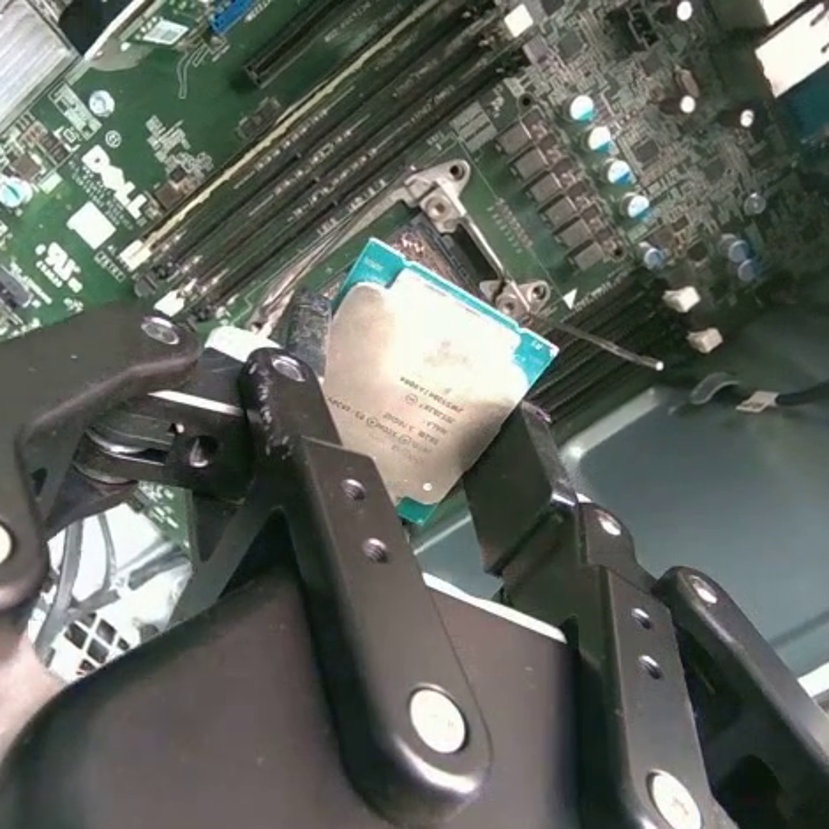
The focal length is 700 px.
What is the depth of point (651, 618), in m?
0.095
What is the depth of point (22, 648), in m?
0.063
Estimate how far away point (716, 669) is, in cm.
10.1
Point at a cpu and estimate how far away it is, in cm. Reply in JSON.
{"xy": [433, 397], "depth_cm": 14.0}
